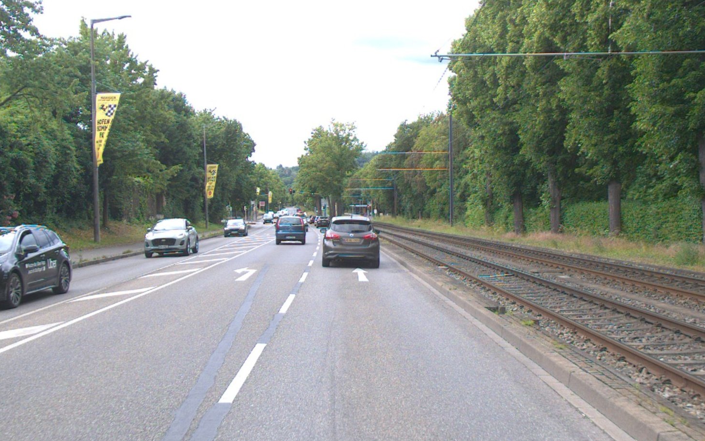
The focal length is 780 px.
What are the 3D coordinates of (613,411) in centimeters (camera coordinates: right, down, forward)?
(204, 143, 606)

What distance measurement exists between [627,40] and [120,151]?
2693cm

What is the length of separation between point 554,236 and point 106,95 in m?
23.6

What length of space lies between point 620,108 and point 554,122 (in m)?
6.78

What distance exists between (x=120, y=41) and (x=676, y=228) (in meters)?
35.3

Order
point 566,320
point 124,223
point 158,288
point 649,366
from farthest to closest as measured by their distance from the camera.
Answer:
point 124,223 > point 158,288 > point 566,320 > point 649,366

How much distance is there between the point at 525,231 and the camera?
49162 millimetres

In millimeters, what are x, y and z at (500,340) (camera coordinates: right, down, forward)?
(1852, 1433, 9701)

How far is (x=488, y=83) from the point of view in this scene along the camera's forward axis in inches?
1847

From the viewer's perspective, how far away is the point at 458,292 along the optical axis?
47.5 ft

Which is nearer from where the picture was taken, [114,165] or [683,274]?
[683,274]

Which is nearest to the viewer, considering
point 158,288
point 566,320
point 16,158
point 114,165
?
point 566,320

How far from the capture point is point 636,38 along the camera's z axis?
24.7 metres

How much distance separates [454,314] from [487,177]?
151ft

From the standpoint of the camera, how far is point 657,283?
17114 mm

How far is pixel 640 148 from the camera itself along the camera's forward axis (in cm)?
3094

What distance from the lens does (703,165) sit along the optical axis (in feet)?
82.2

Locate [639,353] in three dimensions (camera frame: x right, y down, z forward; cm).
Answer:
(330, 146, 891)

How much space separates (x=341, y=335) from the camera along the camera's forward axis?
10040 millimetres

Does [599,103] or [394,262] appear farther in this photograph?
[599,103]

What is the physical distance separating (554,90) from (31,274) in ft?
96.9

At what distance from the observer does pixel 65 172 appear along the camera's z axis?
121 ft

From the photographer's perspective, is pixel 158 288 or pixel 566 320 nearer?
pixel 566 320
